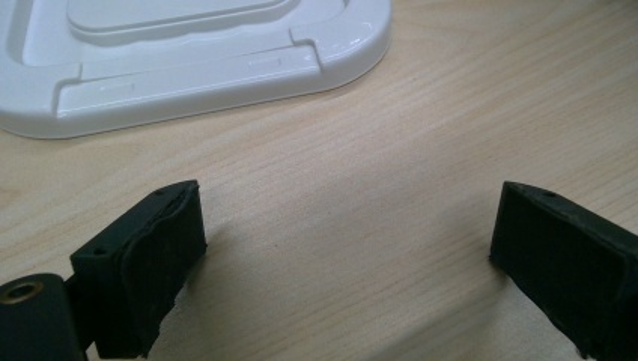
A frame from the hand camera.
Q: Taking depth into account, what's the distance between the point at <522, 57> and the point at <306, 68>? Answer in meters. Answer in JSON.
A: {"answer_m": 0.093}
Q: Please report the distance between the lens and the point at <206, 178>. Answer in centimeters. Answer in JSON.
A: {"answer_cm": 11.2}
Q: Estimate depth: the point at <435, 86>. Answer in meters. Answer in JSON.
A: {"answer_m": 0.130}
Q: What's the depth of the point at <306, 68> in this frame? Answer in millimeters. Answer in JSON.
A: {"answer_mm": 121}
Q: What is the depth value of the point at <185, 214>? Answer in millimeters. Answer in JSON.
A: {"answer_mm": 80}
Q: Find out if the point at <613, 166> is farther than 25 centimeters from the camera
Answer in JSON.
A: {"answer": false}
